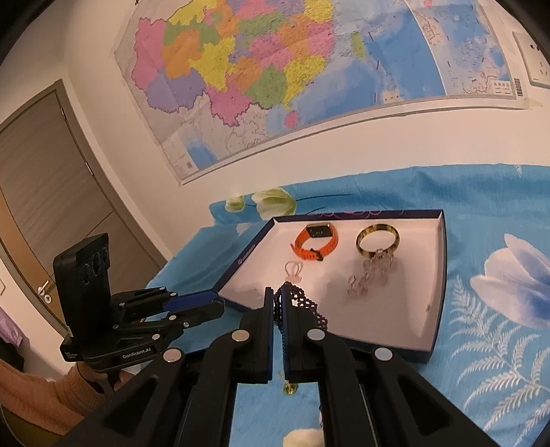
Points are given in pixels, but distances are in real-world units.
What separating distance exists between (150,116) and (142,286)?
112.2 cm

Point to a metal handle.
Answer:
(41, 290)

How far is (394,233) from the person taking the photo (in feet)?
0.86

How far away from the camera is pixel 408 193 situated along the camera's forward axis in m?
0.31

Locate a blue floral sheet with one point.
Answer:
(486, 207)

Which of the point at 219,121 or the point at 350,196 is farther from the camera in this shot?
the point at 219,121

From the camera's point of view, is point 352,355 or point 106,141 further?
point 106,141

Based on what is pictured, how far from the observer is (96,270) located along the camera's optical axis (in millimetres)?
148

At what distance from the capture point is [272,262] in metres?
0.35

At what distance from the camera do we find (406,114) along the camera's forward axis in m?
0.26

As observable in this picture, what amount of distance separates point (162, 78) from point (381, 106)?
0.55m

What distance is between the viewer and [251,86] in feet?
1.19

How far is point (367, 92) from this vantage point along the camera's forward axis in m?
0.27

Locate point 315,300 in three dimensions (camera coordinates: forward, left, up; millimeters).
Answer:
(247, -48, -93)

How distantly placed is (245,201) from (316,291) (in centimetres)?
36.1

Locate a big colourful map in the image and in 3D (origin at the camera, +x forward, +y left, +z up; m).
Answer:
[291, 66], at (0.299, -0.028, 0.270)

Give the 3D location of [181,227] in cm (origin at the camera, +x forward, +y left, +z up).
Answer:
(97.9, 44.9, -1.3)

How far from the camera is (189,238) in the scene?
3.288ft

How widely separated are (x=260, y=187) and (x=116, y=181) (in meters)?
1.16

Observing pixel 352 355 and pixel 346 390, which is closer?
pixel 346 390
